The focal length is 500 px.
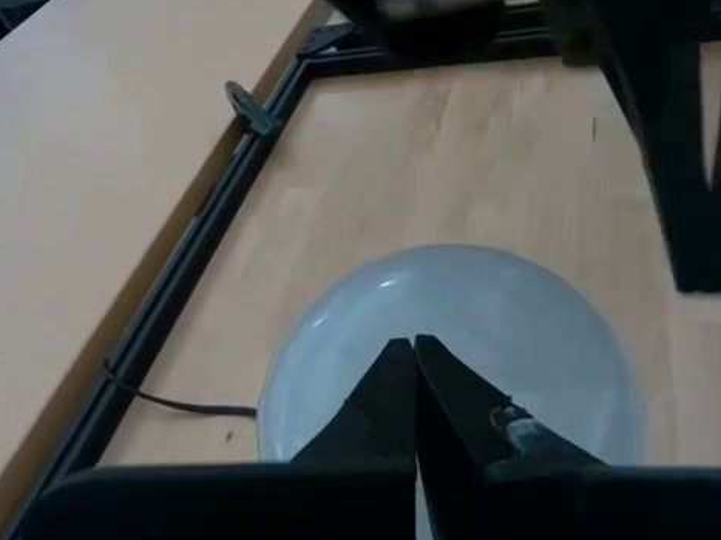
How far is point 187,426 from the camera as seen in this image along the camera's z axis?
1.011 feet

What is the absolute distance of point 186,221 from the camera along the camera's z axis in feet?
1.377

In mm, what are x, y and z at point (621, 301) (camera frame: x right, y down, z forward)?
(147, 18, 277)

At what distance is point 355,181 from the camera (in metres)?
0.395

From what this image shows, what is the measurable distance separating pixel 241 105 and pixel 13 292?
9.96 inches

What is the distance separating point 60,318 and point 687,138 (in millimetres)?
422

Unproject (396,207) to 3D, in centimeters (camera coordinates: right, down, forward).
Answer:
(2.6, -4.6, 36.6)

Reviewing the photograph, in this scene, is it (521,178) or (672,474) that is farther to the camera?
(521,178)

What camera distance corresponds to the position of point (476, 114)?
15.79 inches

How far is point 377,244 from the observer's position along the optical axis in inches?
13.83

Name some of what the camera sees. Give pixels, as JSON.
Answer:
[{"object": "dome", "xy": [488, 324]}]

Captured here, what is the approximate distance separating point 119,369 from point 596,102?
0.394 meters

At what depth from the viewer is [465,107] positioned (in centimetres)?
41.1

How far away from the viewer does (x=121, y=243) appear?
420 mm

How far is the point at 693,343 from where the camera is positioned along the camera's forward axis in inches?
9.95

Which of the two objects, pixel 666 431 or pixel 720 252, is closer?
pixel 720 252

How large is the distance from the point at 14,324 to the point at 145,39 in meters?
0.421

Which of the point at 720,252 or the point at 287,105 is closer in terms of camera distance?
the point at 720,252
